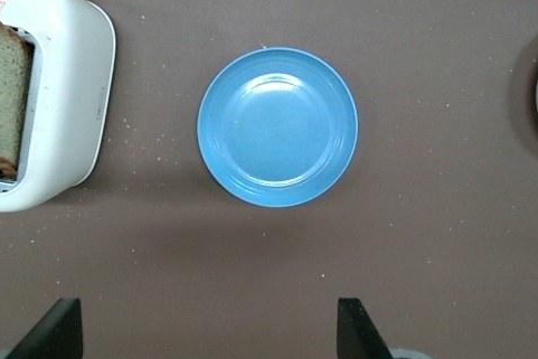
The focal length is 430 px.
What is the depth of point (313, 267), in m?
0.583
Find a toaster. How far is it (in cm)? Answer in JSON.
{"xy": [69, 32], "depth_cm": 38.9}
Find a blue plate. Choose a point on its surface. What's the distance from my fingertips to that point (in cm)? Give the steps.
Where the fingertips would meet: pixel (211, 307), depth: about 16.4 cm
Blue plate: pixel (277, 124), depth: about 55.1 cm
Forward = object depth - fingertip depth = 55.1 - 16.4 = 38.7 cm
Right of the fingertips: about 6.0 cm
Down from the fingertips: about -8.6 cm
Distance = sqrt(forward^2 + right^2 + down^2) = sqrt(38.7^2 + 6.0^2 + (-8.6)^2) = 40.1 cm
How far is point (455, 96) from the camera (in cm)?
56.3
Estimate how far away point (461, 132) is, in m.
0.569
